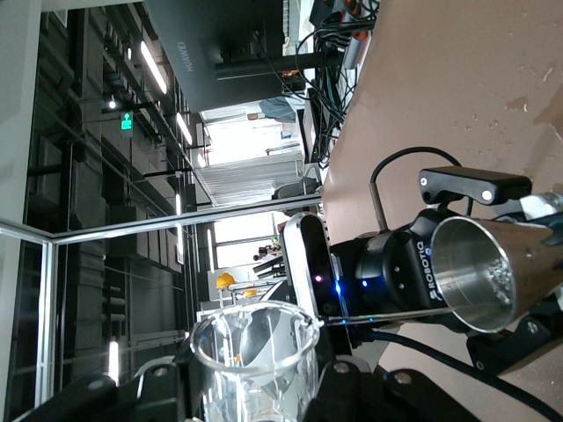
point-to-point distance the spot at (398,90)–the spot at (426,294) (mm) ... 422
depth at the spot at (325,62) (mm) ... 892
the spot at (398,90) depth estimate (mm) ... 551
front-most of the spot at (476,270), the spot at (537,40) ... spot at (476,270)
estimated depth of the spot at (426,294) (mm) ... 225
3D distance between the spot at (537,40) and the spot at (445,106) (mm) ... 146
the spot at (342,273) camera distance (mm) ... 261
the spot at (445,106) distance from viewpoint (mm) ... 424
